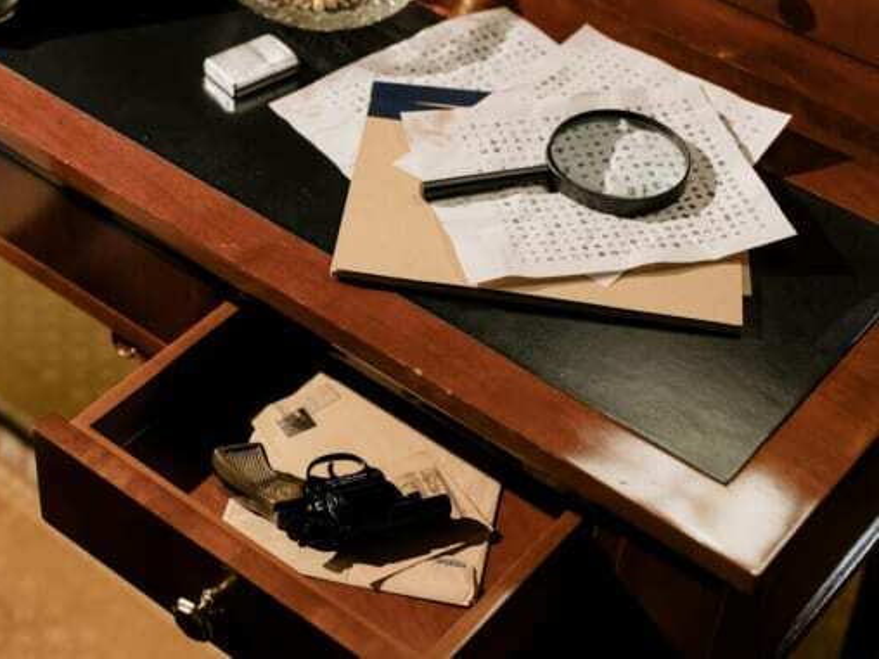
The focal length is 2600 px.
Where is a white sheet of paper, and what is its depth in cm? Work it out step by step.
Position in the image: (570, 223)
Endpoints: (417, 165), (777, 206)
Apparent size = sqrt((777 - 417)^2 + (206 - 165)^2) = 362 px
Actual size ≈ 21.5 cm
Depth = focal length * actual size / apparent size = 2600 * 21.5 / 362 = 154.4 cm
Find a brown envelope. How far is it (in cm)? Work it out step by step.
Position in the image: (429, 255)
Endpoints: (346, 210), (741, 317)
Apparent size = sqrt((741 - 346)^2 + (317 - 210)^2) = 409 px
Actual size ≈ 23.8 cm
Depth = focal length * actual size / apparent size = 2600 * 23.8 / 409 = 151.3 cm
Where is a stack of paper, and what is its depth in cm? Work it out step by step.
Position in the image: (544, 218)
Endpoints: (279, 109), (788, 223)
Apparent size = sqrt((788 - 279)^2 + (223 - 109)^2) = 522 px
Actual size ≈ 31.1 cm
Depth = focal length * actual size / apparent size = 2600 * 31.1 / 522 = 154.9 cm
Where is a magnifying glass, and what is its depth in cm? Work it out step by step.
Position in the image: (594, 165)
Endpoints: (421, 185), (687, 154)
Apparent size = sqrt((687 - 421)^2 + (185 - 154)^2) = 268 px
Actual size ≈ 16.1 cm
Depth = focal length * actual size / apparent size = 2600 * 16.1 / 268 = 156.2 cm
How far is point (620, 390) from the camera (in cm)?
145.4
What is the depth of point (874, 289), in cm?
151.2
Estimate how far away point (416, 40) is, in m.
1.684
